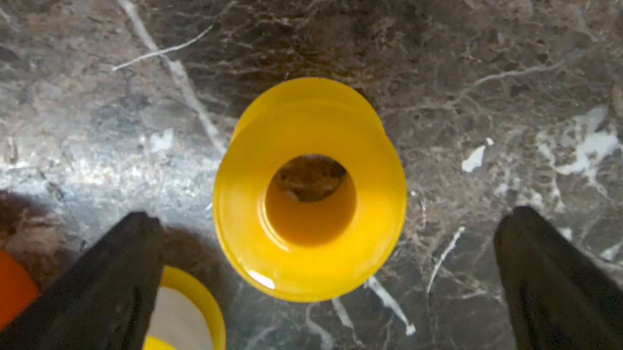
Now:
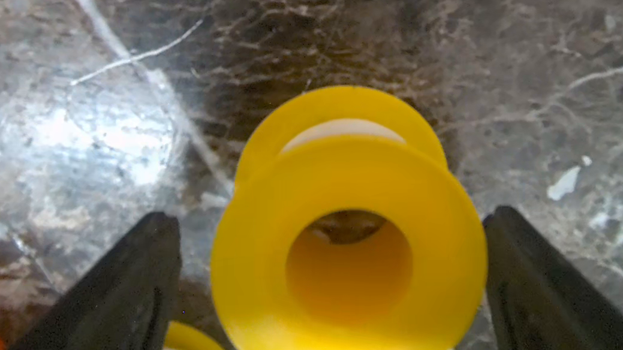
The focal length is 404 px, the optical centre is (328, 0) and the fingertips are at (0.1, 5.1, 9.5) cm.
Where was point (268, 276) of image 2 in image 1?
[253, 204]
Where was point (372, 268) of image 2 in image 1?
[326, 209]
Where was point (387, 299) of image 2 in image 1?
[337, 228]
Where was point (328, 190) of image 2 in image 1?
[296, 141]
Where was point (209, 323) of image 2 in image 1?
[200, 269]
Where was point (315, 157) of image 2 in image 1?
[290, 115]
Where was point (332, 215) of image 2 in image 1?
[300, 171]
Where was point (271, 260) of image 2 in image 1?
[256, 191]
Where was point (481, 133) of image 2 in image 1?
[412, 117]
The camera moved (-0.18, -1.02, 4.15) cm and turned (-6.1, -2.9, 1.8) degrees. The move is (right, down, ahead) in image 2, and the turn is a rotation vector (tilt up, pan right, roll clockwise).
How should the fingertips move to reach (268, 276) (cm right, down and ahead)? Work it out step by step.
In image 1: (253, 204)
Lens distortion: small
Without the rotation = (253, 204) rotated by (6.1, 2.9, -1.8) degrees = (282, 153)
Shift in y = 153 - 276 = -123 px
Pixels from centre = 153 - 0 = 153 px
Depth = (focal length * move down - pixels from centre * move ahead) / shift = (404 * (-1.02) - 153 * 4.15) / (-123) = (-412.08 - 634.95) / (-123) = -1047.03 / (-123) = 8.5 cm
Right of the camera ≈ -1.3 cm
Down from the camera ≈ 5.5 cm
From the fingertips = (right, down, depth) - fingertips = (-1.3, 5.5, 8.5) - (0.1, 5.1, 9.5) = (-1.4, 0.4, -1.0) cm
Would the fingertips close on that exact spot? yes
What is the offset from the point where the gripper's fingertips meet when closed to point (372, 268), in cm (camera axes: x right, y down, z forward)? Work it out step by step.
In image 1: (326, 209)
Lens distortion: small
Without the rotation = (326, 209) rotated by (6.1, 2.9, -1.8) degrees = (352, 157)
Shift in y = 157 - 268 = -111 px
Pixels from centre = 157 - 0 = 157 px
Depth = (focal length * move down - pixels from centre * move ahead) / shift = (404 * (-1.02) - 157 * 4.15) / (-111) = (-412.08 - 651.55) / (-111) = -1063.63 / (-111) = 9.6 cm
Right of the camera ≈ 1.0 cm
Down from the camera ≈ 5.9 cm
From the fingertips = (right, down, depth) - fingertips = (1.0, 5.9, 9.6) - (0.1, 5.1, 9.5) = (0.9, 0.8, 0.1) cm
Would the fingertips close on that exact spot? yes
